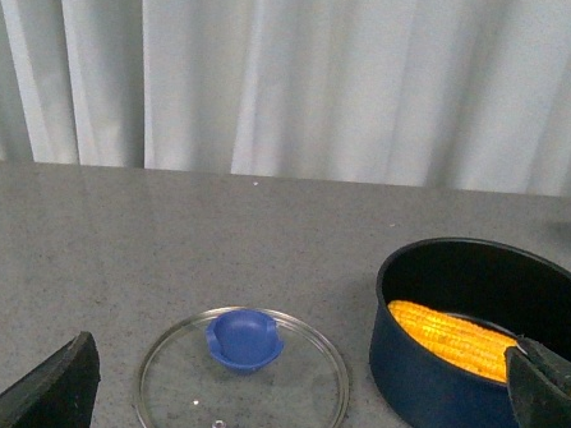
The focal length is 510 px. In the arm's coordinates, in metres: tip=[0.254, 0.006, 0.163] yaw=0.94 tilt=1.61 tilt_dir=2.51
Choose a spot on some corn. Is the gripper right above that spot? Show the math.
Corn: at (460, 341)
Going straight down, the gripper lands: below the picture
Offset right in the picture: about 0.159 m
Offset up in the picture: about 0.230 m
Picture right, in the arm's axes = (cos(yaw), sin(yaw)) = (cos(0.94), sin(0.94)) = (0.590, 0.808)
Picture up, in the arm's axes = (-sin(yaw), cos(yaw)) = (-0.808, 0.590)
Move = offset right * picture right + offset up * picture up = 0.159 * (0.590, 0.808) + 0.230 * (-0.808, 0.590) = (-0.092, 0.264) m
Goal = tip + move = (0.254, 0.006) + (-0.092, 0.264) = (0.162, 0.270) m
Distance to move = sqrt((-0.092)^2 + 0.264^2) = 0.280 m
Lined up (within 0.02 m)? 0.280 >= 0.02, so no
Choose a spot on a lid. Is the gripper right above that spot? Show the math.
Lid: at (221, 418)
Going straight down, the gripper lands: below the picture
Offset right in the picture: about -0.022 m
Offset up in the picture: about 0.198 m
Picture right, in the arm's axes = (cos(yaw), sin(yaw)) = (cos(0.94), sin(0.94)) = (0.590, 0.808)
Picture up, in the arm's axes = (-sin(yaw), cos(yaw)) = (-0.808, 0.590)
Move = offset right * picture right + offset up * picture up = -0.022 * (0.590, 0.808) + 0.198 * (-0.808, 0.590) = (-0.173, 0.099) m
Goal = tip + move = (0.254, 0.006) + (-0.173, 0.099) = (0.081, 0.105) m
Distance to move = sqrt((-0.173)^2 + 0.099^2) = 0.199 m
Lined up (within 0.02 m)? 0.199 >= 0.02, so no
